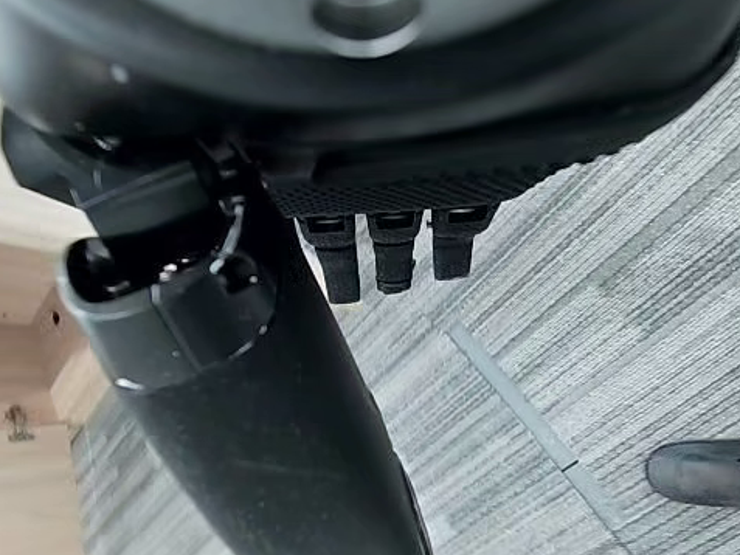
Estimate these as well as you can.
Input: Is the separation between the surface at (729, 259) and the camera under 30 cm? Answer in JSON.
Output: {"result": false}
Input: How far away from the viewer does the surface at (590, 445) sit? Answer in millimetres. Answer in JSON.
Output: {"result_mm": 574}
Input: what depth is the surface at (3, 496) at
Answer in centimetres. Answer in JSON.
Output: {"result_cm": 96.7}
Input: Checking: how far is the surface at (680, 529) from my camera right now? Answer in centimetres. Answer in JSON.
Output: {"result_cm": 51.5}
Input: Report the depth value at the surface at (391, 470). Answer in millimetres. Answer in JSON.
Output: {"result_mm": 93}
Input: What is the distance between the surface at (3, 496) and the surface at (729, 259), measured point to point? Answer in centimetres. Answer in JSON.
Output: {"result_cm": 138.3}
